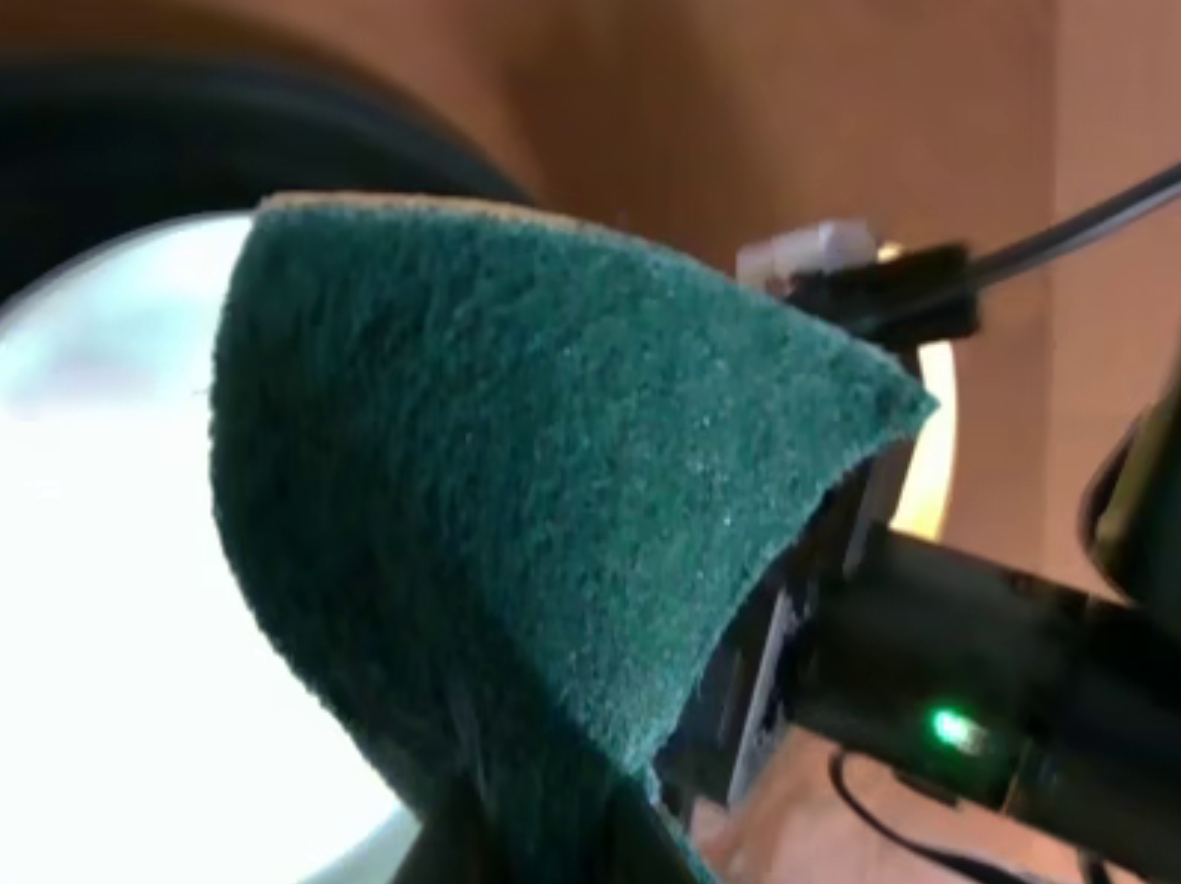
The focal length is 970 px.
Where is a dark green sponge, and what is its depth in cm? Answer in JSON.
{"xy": [538, 425], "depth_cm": 8.9}
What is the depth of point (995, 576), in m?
0.221
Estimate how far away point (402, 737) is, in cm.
9.0
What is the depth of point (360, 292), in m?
0.090
